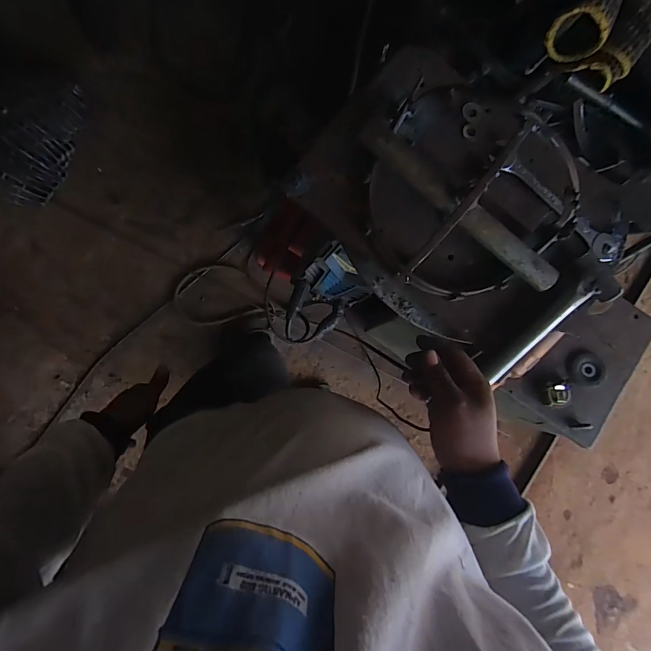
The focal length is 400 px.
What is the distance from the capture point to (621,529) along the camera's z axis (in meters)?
1.372

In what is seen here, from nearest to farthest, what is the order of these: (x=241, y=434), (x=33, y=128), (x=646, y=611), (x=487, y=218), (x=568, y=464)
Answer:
(x=241, y=434) → (x=487, y=218) → (x=33, y=128) → (x=568, y=464) → (x=646, y=611)

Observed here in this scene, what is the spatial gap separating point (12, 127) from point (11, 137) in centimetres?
3.1

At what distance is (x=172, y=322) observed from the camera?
4.089 ft

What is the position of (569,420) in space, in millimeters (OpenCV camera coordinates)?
(499, 193, 811)

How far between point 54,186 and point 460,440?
1.399 metres

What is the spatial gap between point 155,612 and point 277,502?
0.273 ft

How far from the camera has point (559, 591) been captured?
0.334 metres

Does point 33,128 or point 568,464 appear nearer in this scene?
point 33,128

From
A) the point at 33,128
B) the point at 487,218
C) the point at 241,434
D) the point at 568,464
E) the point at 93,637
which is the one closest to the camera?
the point at 93,637

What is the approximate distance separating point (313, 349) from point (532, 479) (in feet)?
2.702

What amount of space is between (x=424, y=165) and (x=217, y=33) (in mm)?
1390

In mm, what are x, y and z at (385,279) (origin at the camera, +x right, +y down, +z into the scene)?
(76, -58, 502)

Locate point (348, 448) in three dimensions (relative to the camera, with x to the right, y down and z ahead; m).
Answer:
(0.017, 0.091, 0.295)

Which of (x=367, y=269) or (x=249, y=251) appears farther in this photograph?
(x=249, y=251)

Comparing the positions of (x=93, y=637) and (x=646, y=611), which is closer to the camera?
(x=93, y=637)

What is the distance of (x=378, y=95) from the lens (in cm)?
51.5

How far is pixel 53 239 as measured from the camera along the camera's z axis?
122.6cm

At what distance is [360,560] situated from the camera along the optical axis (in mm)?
208

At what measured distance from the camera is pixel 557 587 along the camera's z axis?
0.333m

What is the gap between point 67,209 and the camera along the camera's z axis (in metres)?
1.239

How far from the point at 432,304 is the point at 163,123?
4.222ft

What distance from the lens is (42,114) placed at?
1175mm
